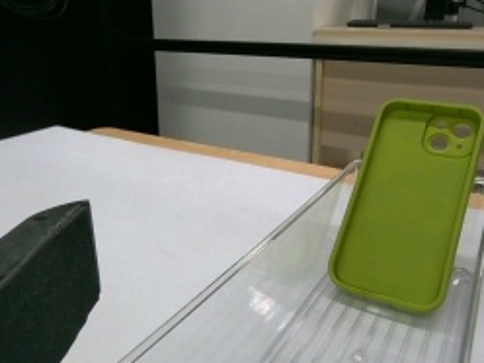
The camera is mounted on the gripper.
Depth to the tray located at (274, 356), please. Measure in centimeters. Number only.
23.4
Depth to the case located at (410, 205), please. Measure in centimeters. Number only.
29.3
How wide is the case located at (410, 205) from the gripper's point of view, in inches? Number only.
2.9
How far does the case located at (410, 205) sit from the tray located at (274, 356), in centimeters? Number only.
13.9
